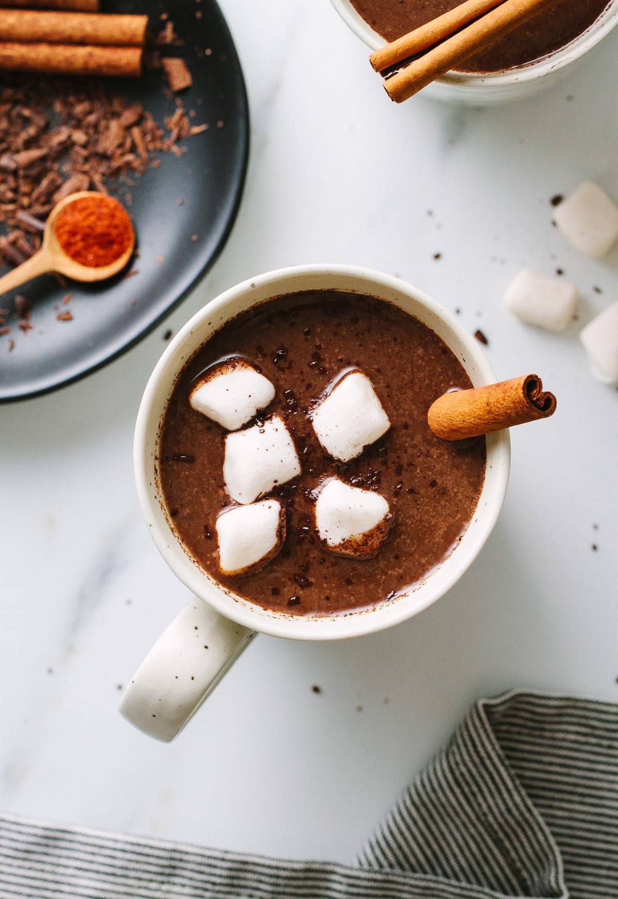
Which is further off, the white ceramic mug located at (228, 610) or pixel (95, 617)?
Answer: Pixel (95, 617) is deeper.
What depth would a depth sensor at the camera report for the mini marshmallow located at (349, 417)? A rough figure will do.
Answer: 13 inches from the camera.
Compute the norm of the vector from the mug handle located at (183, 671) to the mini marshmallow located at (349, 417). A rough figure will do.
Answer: Around 3 inches.
